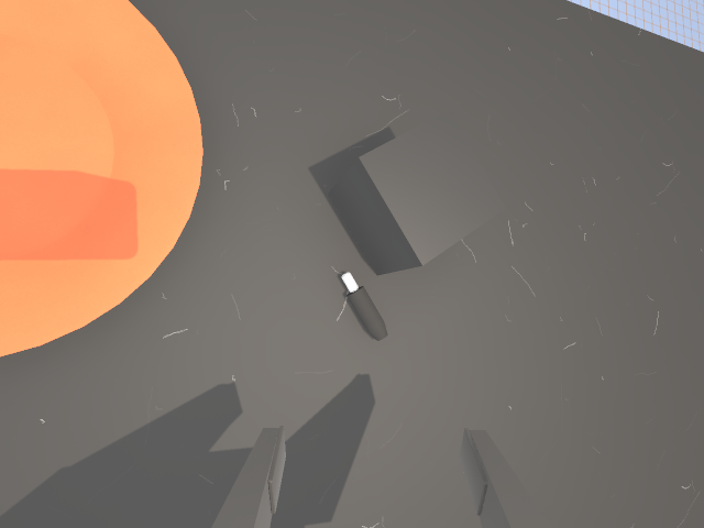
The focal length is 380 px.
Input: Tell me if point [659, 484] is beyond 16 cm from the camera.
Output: Yes
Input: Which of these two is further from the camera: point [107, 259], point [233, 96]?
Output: Point [233, 96]
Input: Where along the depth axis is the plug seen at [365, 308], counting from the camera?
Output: 20 cm
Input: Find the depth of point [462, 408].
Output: 23 cm
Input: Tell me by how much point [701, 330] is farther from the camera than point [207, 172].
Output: 10 cm
